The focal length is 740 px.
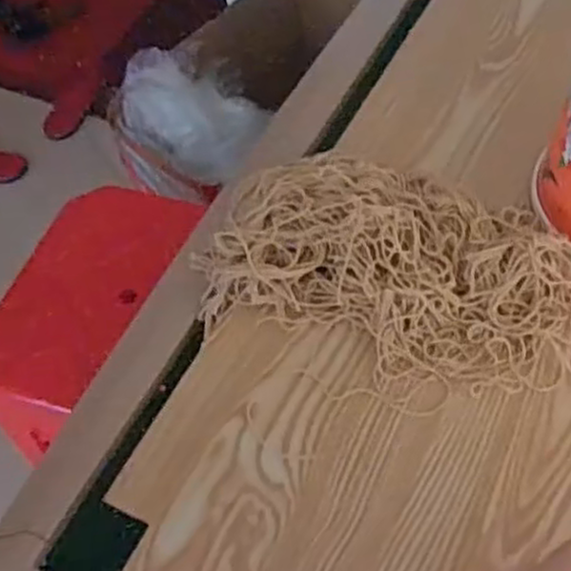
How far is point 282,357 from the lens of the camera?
0.579m

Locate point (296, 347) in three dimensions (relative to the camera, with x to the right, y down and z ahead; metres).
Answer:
(0.010, 0.049, 0.581)

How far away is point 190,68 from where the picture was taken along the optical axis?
3.612ft

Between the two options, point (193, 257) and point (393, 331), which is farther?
point (193, 257)

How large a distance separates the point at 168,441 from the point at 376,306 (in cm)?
18.3

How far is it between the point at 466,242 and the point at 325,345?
0.138 m

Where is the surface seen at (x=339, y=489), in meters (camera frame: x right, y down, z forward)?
(0.039, 0.144, 0.521)

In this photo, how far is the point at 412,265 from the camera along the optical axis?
0.562m

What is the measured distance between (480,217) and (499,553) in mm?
256

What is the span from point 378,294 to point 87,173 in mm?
1475

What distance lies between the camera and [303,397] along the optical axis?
56.1 centimetres

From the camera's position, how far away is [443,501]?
1.655 feet

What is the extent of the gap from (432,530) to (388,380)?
0.113 meters

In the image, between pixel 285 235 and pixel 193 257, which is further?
pixel 193 257

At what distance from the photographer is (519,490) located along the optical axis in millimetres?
499

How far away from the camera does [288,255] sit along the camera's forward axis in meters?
0.588

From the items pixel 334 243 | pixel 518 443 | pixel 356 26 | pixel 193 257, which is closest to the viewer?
pixel 518 443

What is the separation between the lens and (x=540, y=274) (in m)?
0.556

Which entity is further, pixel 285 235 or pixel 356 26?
pixel 356 26

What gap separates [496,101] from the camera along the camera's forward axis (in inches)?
26.91

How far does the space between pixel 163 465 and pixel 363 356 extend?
16.6cm

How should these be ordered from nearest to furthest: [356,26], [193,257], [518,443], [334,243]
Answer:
[518,443] < [334,243] < [193,257] < [356,26]

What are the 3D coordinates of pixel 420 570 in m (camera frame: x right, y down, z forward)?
(0.091, 0.190, 0.485)
